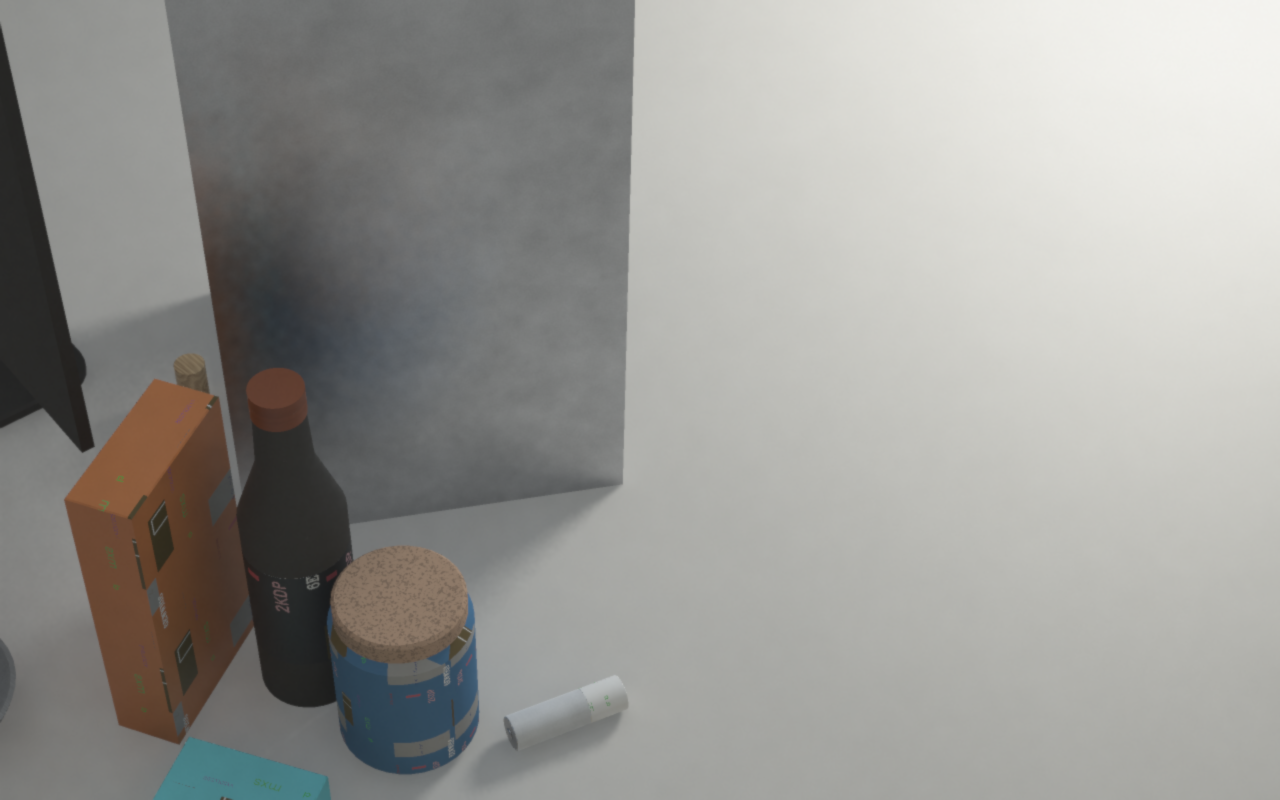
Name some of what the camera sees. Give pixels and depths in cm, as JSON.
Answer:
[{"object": "battery", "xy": [566, 712], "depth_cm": 124.1}, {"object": "box", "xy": [163, 558], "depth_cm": 115.5}]

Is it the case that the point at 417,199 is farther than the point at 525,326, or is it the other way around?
the point at 525,326

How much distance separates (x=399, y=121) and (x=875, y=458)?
42.6 centimetres

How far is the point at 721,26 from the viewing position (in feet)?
5.740

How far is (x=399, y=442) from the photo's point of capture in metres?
1.323

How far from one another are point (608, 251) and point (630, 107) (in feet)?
0.335

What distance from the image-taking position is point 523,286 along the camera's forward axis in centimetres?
125.5

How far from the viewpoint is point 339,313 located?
1.239 meters

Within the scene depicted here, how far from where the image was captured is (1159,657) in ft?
4.277

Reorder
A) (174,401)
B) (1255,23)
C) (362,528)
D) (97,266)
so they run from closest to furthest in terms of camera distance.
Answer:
(174,401) < (362,528) < (97,266) < (1255,23)

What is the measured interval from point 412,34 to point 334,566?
0.293 m

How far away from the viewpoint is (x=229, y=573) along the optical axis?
1.247m

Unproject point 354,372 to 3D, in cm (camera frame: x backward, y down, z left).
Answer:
(-127.4, -1.6, 16.7)

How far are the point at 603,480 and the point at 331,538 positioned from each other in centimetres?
25.7

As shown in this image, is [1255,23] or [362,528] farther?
[1255,23]

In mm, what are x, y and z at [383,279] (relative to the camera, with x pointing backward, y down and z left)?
(-1228, -68, 145)

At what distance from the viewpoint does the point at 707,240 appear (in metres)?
1.564

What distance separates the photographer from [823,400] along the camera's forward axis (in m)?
1.451
